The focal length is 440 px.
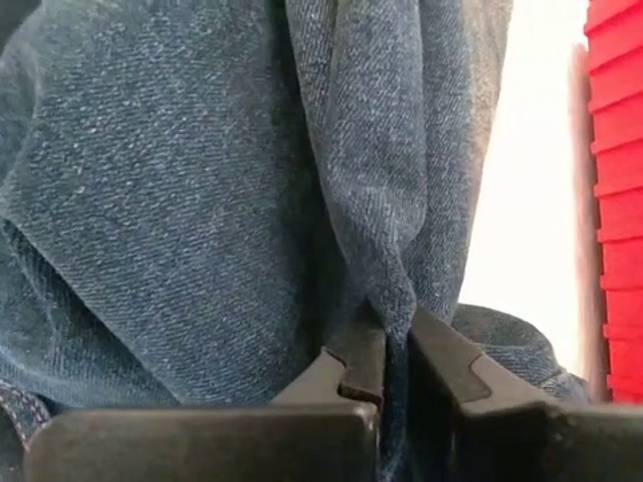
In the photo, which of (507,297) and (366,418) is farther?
(507,297)

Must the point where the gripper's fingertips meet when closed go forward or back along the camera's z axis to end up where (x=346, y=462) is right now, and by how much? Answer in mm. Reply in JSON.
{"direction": "back", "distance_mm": 74}

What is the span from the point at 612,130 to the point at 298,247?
0.270 metres

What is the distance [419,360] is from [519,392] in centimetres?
1.8

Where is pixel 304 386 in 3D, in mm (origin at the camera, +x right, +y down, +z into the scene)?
(-2, 21, 63)

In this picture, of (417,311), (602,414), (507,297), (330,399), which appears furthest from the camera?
(507,297)

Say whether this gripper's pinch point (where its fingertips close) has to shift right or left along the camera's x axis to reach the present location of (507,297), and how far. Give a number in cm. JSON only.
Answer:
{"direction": "right", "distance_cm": 9.7}

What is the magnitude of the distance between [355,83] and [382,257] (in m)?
0.042

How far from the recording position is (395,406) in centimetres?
8.6

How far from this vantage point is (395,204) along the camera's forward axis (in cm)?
10.4

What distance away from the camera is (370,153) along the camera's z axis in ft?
0.338

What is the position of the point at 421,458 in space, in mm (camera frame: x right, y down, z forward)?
(18, 39, 76)

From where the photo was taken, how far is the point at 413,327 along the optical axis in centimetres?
8.5

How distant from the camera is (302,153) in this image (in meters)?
0.123

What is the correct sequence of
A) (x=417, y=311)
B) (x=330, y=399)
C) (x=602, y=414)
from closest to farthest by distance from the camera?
(x=602, y=414)
(x=330, y=399)
(x=417, y=311)

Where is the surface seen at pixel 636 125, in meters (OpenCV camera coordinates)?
(0.204, -0.075, 0.268)

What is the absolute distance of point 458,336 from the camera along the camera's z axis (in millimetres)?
79

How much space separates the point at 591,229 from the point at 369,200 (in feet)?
0.920

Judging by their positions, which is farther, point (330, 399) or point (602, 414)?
point (330, 399)

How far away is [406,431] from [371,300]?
0.027 metres

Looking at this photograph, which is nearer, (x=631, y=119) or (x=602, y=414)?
(x=602, y=414)

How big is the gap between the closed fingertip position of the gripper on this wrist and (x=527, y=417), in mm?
69

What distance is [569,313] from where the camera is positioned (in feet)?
0.927

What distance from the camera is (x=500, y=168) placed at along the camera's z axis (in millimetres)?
273

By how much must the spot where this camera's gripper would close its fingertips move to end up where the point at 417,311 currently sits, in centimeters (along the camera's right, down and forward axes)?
(0.5, -0.4, -1.6)

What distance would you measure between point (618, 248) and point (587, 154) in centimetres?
8.6

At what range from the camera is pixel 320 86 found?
0.109m
